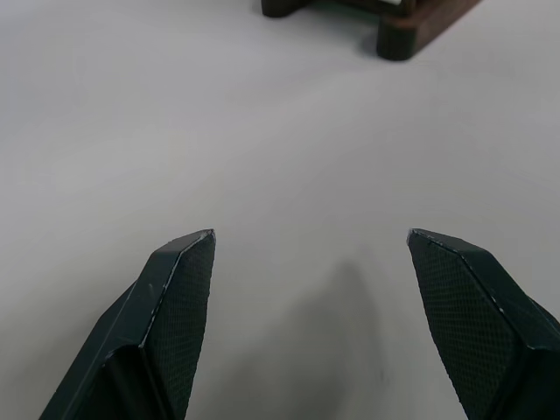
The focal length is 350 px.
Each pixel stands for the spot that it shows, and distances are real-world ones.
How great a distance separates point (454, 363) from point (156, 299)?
65 mm

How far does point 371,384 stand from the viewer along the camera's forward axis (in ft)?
0.321

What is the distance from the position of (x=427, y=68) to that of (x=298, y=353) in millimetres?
173

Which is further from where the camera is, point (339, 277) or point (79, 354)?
point (339, 277)

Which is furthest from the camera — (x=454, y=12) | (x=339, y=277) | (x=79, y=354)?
(x=454, y=12)

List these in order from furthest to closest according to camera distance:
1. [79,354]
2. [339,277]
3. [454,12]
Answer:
[454,12] > [339,277] > [79,354]

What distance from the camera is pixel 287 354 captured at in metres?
0.104

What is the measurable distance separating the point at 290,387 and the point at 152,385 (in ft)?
0.164

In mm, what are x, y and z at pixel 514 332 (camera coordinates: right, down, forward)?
(40, 20, 58)

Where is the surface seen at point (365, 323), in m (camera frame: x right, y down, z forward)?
(0.026, 0.035, 0.109)

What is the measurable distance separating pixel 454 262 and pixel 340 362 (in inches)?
1.87

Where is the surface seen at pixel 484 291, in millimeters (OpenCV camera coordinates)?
(39, 15, 65)

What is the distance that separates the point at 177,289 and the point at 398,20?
19.1 centimetres

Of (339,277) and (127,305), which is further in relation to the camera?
(339,277)

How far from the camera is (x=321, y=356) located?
4.08 inches

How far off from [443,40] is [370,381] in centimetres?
20.6

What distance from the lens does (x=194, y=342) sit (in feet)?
0.262

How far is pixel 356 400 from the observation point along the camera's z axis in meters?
0.096

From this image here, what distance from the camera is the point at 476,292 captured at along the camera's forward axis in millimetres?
67

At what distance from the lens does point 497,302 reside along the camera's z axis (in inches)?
2.47

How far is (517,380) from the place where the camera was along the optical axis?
59mm

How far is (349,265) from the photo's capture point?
0.121m
